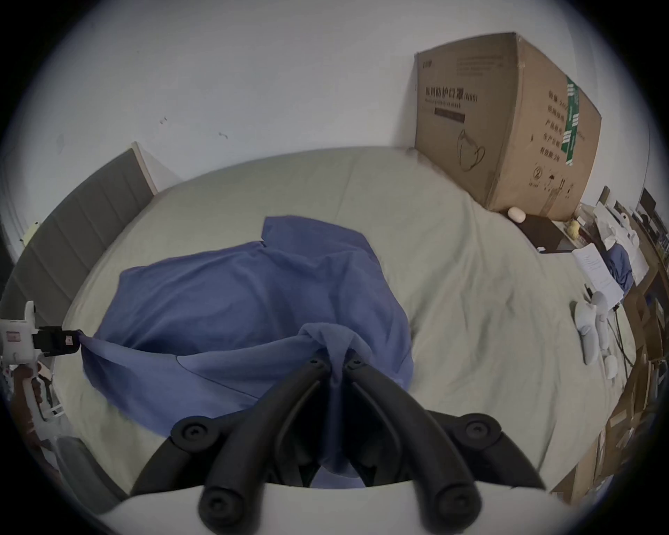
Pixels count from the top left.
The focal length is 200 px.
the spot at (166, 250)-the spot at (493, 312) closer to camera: the spot at (493, 312)
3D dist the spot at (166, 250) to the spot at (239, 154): 690 mm
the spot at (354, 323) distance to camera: 212 mm
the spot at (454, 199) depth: 438 mm
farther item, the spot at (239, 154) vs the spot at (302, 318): the spot at (239, 154)
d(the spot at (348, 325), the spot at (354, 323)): 7 mm
